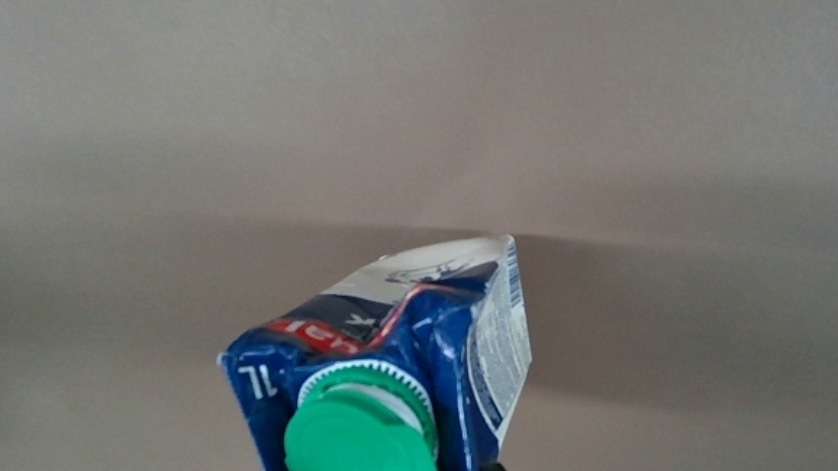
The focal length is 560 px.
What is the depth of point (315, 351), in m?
0.13
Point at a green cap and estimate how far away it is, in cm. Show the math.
Location: (360, 436)
Endpoints: (286, 449), (436, 436)
Size in the image = sqrt((436 - 286)^2 + (449 - 436)^2) = 151 px
True size: about 3.2 cm
Depth = focal length * true size / size in the image = 560 * 3.2 / 151 = 11.9 cm
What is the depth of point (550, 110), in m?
0.29
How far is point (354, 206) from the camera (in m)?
0.32
